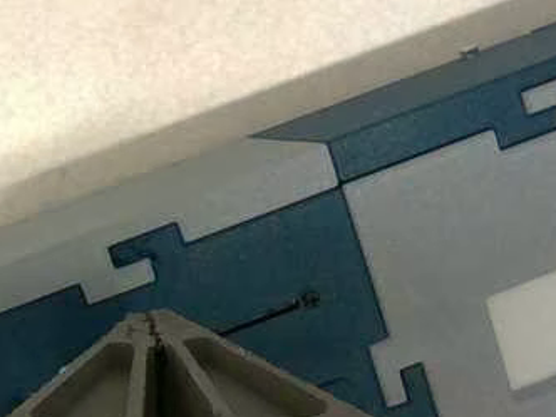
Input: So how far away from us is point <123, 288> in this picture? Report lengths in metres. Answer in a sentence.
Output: The camera sees point <123, 288> at a depth of 0.158 m.
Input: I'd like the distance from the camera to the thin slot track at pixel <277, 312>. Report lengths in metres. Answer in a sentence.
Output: The camera sees the thin slot track at pixel <277, 312> at a depth of 0.168 m.
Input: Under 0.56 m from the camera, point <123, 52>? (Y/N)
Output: Y
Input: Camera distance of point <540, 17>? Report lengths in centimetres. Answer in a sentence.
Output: The distance between the lens and point <540, 17> is 28.1 cm.
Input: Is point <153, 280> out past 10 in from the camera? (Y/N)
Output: N
